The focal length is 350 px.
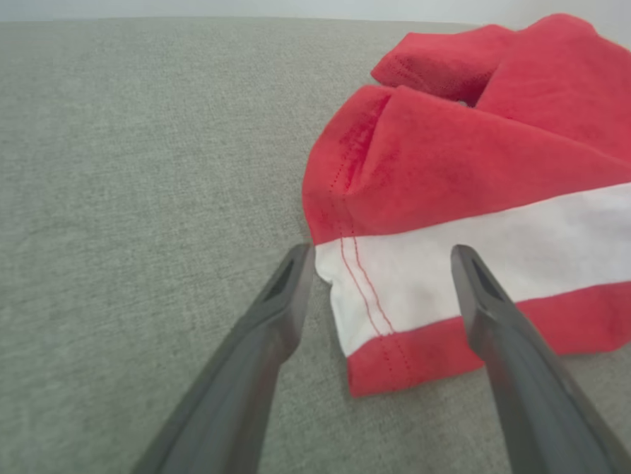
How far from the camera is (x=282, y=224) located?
0.139m

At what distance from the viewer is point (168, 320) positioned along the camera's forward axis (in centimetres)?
11.3

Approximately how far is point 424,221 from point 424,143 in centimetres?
2.8

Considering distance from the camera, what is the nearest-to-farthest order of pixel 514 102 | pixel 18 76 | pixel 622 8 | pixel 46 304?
pixel 46 304 < pixel 514 102 < pixel 18 76 < pixel 622 8

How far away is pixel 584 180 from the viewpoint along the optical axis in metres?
0.114

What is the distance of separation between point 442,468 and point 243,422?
0.222 feet

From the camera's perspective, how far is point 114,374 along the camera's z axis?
0.103 meters

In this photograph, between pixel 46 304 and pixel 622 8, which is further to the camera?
pixel 622 8

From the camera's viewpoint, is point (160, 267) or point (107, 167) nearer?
point (160, 267)

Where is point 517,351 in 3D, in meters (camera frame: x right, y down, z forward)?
(0.042, 0.024, 0.065)

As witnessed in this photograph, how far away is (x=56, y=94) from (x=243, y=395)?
0.191 m

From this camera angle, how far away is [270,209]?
0.144 metres

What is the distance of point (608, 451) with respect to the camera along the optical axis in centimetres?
4.6

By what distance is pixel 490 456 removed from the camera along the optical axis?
0.096 meters

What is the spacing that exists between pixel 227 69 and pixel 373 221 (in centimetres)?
15.3

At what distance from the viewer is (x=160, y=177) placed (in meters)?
0.150

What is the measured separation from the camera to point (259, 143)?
169 mm

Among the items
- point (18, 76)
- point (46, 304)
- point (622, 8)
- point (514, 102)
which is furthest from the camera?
point (622, 8)

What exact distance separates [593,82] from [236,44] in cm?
22.2

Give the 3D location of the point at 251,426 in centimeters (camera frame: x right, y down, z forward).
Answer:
(-1.2, 3.6, 6.7)

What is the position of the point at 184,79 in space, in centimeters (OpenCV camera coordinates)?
(-7.2, -8.8, 20.5)

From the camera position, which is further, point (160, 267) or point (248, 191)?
point (248, 191)

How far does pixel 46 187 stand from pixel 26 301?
49mm
